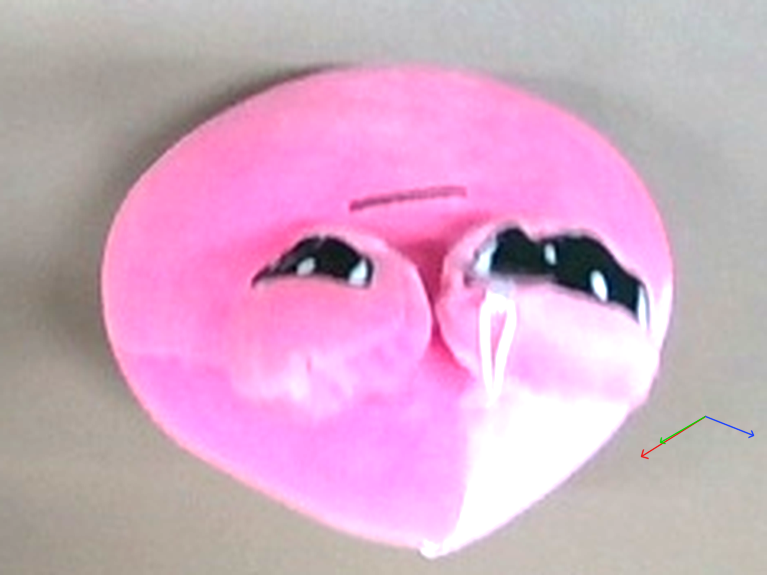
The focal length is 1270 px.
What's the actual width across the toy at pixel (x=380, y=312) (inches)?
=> Something like 6.4 inches.
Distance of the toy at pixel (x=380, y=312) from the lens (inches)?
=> I'd estimate 11.8 inches.
